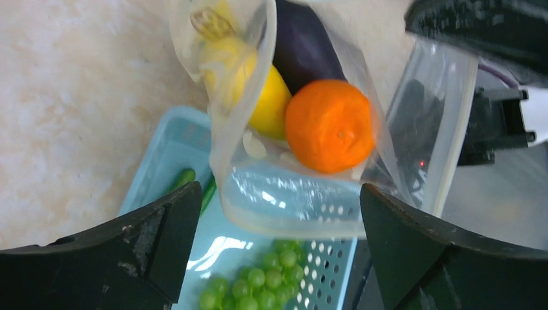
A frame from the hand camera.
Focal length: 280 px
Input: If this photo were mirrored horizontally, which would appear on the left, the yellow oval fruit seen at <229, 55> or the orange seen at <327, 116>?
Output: The orange
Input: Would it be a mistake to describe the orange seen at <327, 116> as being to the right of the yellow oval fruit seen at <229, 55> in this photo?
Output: No
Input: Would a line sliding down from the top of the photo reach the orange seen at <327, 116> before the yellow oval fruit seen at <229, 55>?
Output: No
